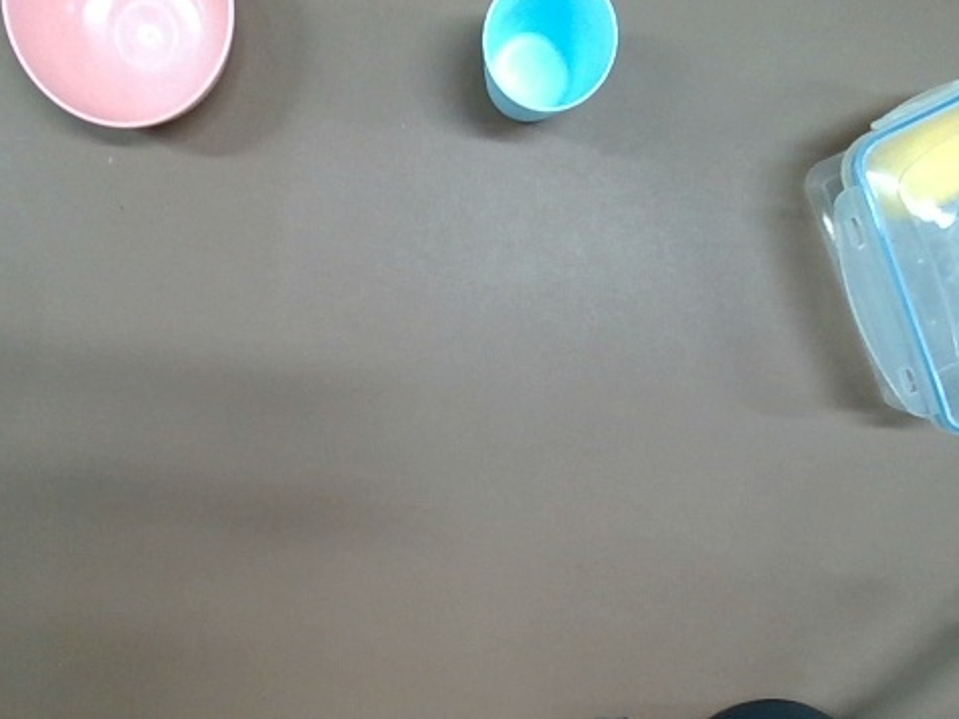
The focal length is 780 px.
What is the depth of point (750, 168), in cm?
52.9
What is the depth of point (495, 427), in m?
0.56
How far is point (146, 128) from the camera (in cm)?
52.0
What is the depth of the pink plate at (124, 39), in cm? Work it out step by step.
Physical span ≈ 12.9 cm
Edge pixels: (13, 43), (229, 43)
Span in pixels = 229 - 13 = 216 px
Distance = focal length × physical span / span in pixels = 780 × 12.9 / 216 = 46.6 cm
